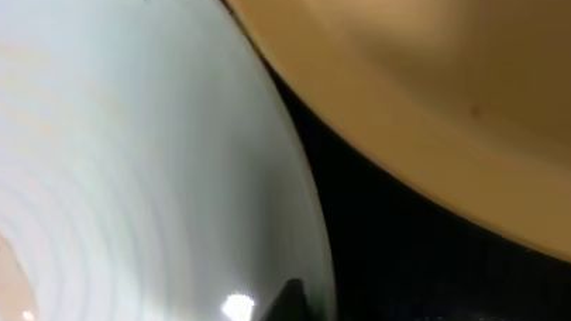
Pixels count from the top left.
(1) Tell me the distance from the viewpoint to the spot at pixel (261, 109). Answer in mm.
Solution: 95 mm
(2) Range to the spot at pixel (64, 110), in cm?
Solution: 10.8 cm
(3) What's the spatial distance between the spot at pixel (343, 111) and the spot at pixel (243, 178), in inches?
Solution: 1.2 in
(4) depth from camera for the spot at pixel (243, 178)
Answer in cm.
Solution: 9.9 cm
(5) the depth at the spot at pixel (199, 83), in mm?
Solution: 99 mm
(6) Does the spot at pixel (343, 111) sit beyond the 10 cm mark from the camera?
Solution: No
